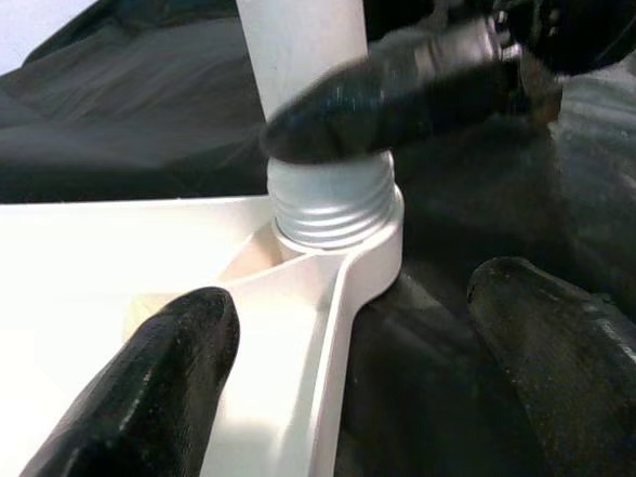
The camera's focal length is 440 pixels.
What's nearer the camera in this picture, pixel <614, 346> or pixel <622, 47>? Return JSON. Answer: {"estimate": "pixel <614, 346>"}
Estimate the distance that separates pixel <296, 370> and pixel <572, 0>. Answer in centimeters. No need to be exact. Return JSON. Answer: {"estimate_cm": 15}
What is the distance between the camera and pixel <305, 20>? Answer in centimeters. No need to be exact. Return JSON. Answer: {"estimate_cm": 13}
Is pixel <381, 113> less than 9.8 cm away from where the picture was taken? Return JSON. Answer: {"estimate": false}
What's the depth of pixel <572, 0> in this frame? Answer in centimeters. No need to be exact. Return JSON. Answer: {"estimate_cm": 12}
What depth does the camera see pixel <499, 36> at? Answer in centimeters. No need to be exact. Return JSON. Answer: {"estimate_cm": 12}
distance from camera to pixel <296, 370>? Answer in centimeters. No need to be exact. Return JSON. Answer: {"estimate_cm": 17}
